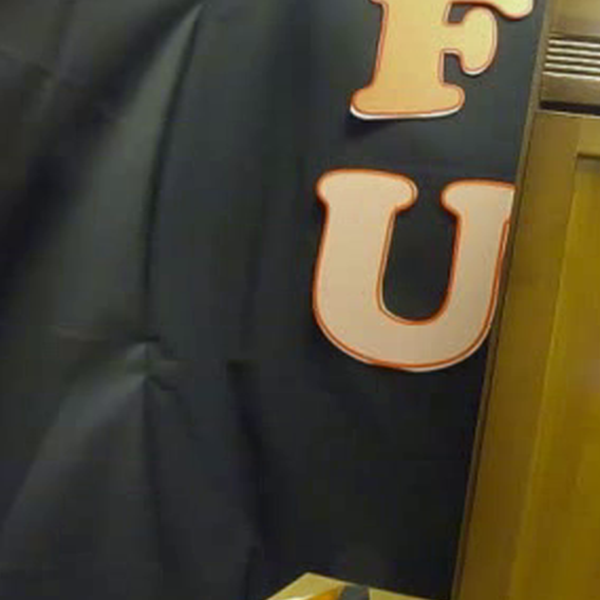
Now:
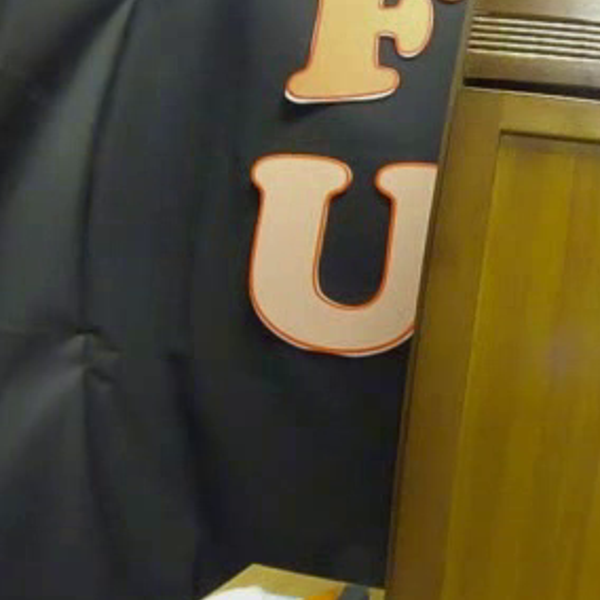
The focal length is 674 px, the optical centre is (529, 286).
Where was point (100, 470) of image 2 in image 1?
[157, 476]
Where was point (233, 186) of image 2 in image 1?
[297, 200]
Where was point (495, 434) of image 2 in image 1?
[567, 453]
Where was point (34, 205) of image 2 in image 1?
[99, 215]
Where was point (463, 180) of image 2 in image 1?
[540, 202]
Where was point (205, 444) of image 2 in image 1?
[264, 453]
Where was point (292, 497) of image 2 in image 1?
[354, 509]
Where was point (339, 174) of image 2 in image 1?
[404, 190]
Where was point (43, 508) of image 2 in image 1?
[98, 512]
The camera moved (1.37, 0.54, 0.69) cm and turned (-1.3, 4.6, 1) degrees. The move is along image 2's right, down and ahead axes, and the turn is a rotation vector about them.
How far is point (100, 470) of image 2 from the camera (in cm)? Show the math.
Same point in image 1: (157, 476)
Lens distortion: too large to triangulate
Estimated depth ≈ 78.4 cm
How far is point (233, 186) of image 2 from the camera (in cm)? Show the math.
Same point in image 1: (297, 200)
Lens distortion: too large to triangulate
Estimated depth ≈ 93.2 cm
